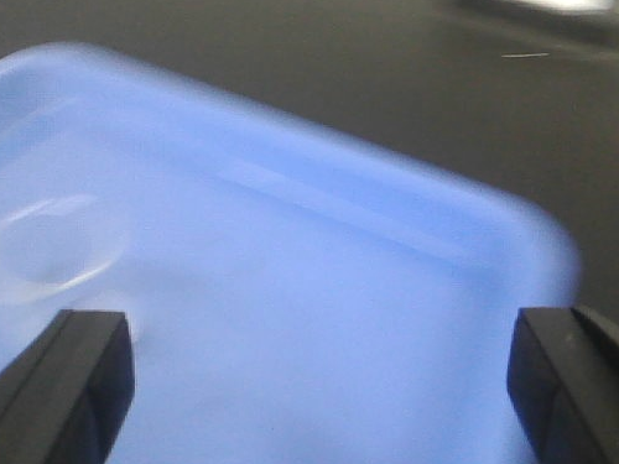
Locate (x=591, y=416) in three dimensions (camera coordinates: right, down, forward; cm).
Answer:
(3.8, 2.5, 8.5)

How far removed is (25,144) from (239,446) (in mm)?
222

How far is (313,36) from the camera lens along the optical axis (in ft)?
1.561

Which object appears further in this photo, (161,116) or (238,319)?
(161,116)

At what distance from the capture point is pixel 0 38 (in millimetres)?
439

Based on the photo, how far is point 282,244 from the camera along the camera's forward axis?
12.35 inches

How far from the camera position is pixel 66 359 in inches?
3.67

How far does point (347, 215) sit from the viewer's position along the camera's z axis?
0.323 m

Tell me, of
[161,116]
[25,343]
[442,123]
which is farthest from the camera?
[442,123]

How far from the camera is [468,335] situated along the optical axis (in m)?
0.281

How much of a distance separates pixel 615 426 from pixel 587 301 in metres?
0.242

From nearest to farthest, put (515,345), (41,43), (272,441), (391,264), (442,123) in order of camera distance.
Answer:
(515,345) → (272,441) → (391,264) → (442,123) → (41,43)

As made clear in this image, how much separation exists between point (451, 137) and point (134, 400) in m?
0.250

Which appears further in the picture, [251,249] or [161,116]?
[161,116]

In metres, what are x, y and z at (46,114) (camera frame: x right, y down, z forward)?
(-0.158, -0.071, 0.371)

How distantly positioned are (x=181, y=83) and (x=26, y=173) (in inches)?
4.85

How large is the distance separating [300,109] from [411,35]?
146mm

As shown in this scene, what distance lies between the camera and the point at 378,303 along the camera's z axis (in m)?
0.292

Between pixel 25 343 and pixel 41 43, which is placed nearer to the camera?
pixel 25 343

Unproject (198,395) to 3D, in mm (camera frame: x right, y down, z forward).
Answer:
(-45, 66, 255)

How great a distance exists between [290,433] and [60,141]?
22.2cm

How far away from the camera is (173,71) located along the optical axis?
0.426 meters

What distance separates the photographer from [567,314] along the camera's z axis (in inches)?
4.12
